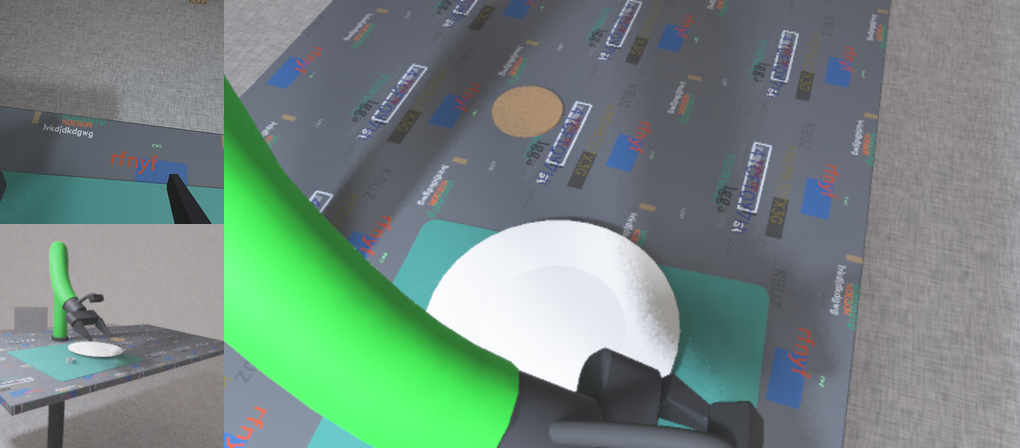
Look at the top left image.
The real-world distance between the point at column 99, row 61 and the point at column 157, row 17 is approximately 0.57m.
The point at column 157, row 17 sits 1.53m from the camera.
Measured from the camera, the point at column 127, row 32 is 1.46m away.
Comparing how far the point at column 77, row 192 and the point at column 13, row 77 are from the camera, the farther is the point at column 13, row 77.
The direct distance between the point at column 29, row 132 and the point at column 127, row 32 works out to 1.35m.
The point at column 28, row 83 has a depth from the camera of 1.27m.
Between the point at column 28, row 83 and the point at column 77, row 192, the distance is 1.18m.
The point at column 99, row 61 sits 1.35m from the camera.
